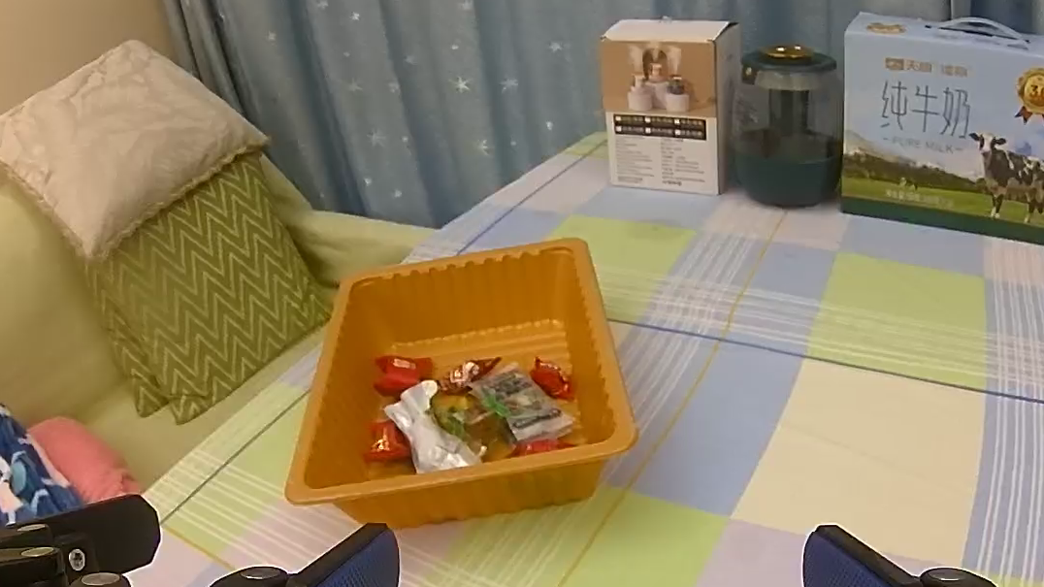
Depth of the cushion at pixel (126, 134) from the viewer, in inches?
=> Approximately 39.9 inches.
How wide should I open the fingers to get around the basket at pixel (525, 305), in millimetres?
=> 214 millimetres
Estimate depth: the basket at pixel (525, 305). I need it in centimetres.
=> Roughly 62.9 centimetres from the viewpoint.
